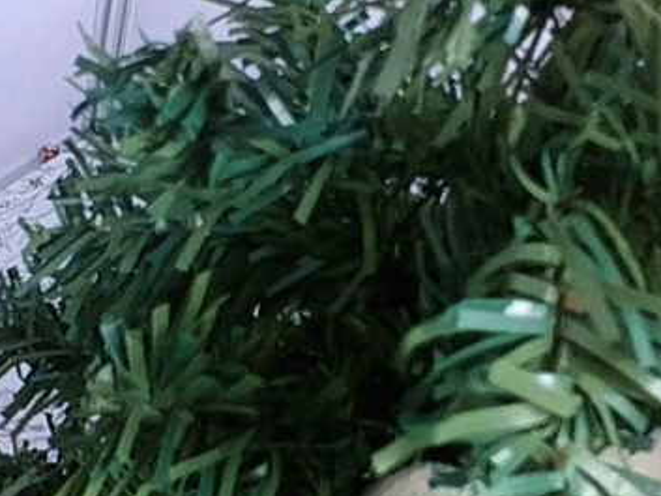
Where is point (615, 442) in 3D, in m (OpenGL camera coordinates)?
(0.038, -0.025, -0.076)

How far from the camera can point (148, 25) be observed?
68.6cm

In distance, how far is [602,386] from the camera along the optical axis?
7.2 cm

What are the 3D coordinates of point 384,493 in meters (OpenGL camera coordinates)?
(0.007, -0.031, -0.076)

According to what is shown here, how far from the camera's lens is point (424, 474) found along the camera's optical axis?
7.5 cm

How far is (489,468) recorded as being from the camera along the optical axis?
74 mm

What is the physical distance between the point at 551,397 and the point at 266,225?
0.04 metres

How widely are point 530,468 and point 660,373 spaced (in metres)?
0.02

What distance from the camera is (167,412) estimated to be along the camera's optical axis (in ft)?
0.27

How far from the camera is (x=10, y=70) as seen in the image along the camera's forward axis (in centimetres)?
55.8

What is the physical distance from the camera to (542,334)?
0.07 metres

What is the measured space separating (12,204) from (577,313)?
0.60 metres

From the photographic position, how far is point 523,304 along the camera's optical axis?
72 mm

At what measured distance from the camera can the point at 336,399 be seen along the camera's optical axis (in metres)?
0.09

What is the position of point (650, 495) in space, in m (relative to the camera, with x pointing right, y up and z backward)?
(0.046, -0.035, -0.079)

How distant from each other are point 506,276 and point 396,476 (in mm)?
28
